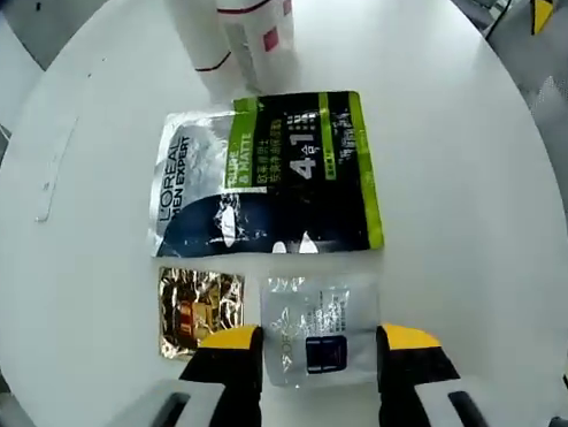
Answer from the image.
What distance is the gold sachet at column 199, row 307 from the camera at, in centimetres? Roughly 14.0 centimetres.
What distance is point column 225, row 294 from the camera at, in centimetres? Roughly 14.0 centimetres from the viewpoint.
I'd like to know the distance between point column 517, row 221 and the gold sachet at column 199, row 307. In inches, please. ~9.5 inches
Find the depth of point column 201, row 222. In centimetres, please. Close to 15.1 centimetres.
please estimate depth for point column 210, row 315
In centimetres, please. About 13.8 centimetres from the camera.
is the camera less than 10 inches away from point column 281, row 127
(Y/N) Y
